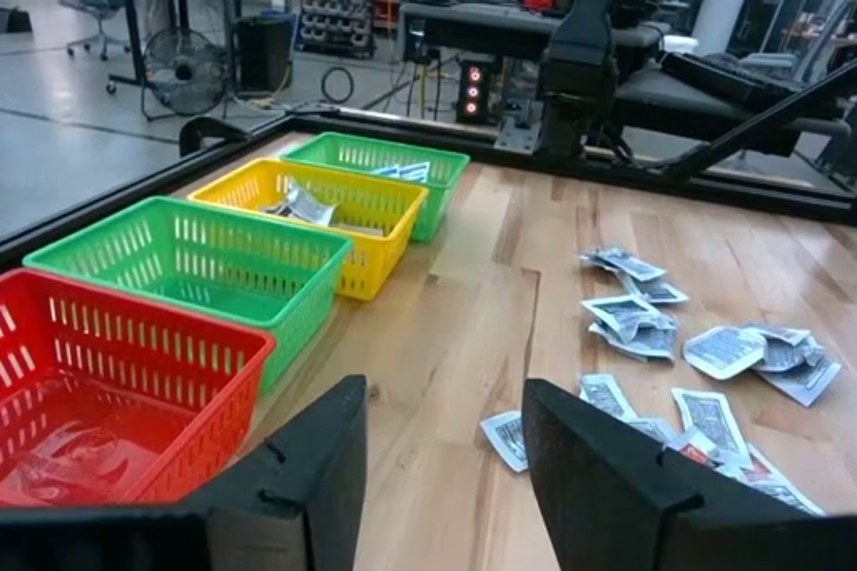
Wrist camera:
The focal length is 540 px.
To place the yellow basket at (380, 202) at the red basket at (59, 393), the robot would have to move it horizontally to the left in the image.
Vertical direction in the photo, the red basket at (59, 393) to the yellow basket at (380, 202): up.
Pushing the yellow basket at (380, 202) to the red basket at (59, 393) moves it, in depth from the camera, closer
